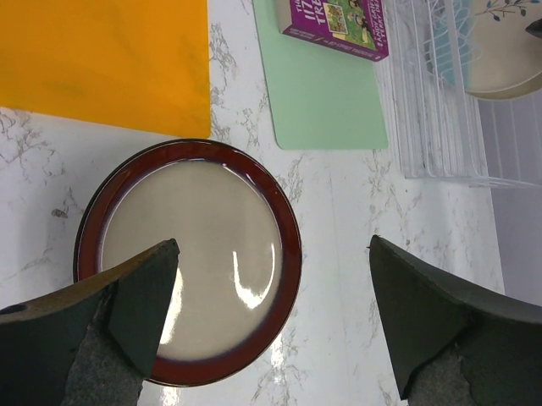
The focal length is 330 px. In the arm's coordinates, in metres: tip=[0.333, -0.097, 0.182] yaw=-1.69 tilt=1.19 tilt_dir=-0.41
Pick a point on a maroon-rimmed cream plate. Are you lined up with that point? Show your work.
Maroon-rimmed cream plate: at (175, 372)
Going straight down, the gripper lands at: (159, 261)
Offset right in the picture: about 0.011 m
Offset up in the picture: about -0.086 m
Picture right, in the arm's axes = (cos(yaw), sin(yaw)) = (cos(-1.69), sin(-1.69)) = (-0.119, -0.993)
Picture up, in the arm's axes = (-sin(yaw), cos(yaw)) = (0.993, -0.119)
Move = offset right * picture right + offset up * picture up = 0.011 * (-0.119, -0.993) + (-0.086) * (0.993, -0.119) = (-0.087, -0.001) m
Target = tip + move = (0.333, -0.097) + (-0.087, -0.001) = (0.246, -0.098) m
Length of the move = sqrt((-0.087)^2 + (-0.001)^2) = 0.087 m
Lined up (within 0.02 m)? 0.087 >= 0.02, so no
